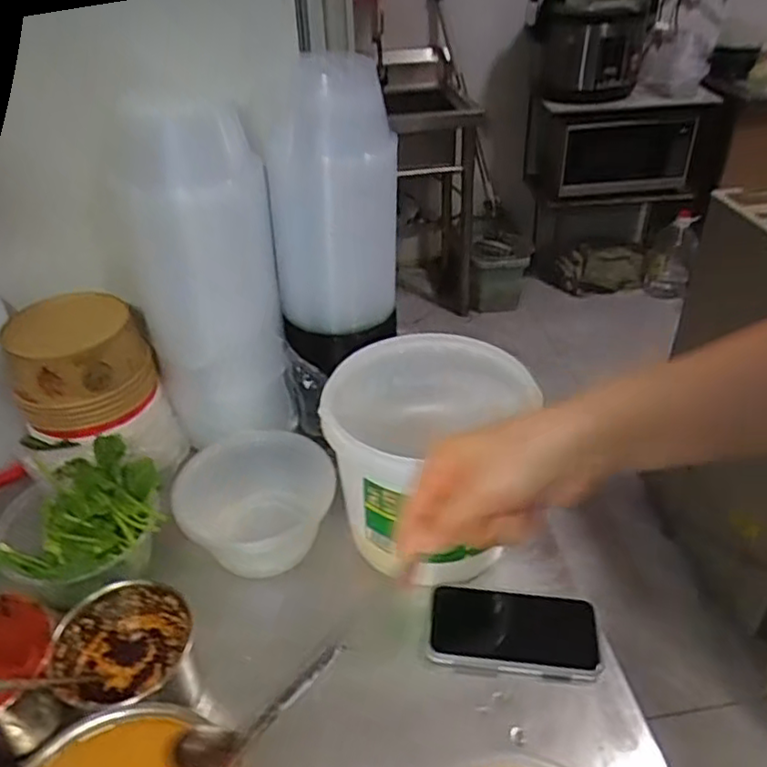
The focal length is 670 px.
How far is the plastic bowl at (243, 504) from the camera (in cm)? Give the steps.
Endpoints: (171, 492), (336, 492)
Physical span ≈ 18.6 cm
Span in pixels = 336 - 171 = 165 px
Distance = focal length × physical span / span in pixels = 670 × 18.6 / 165 = 75.5 cm
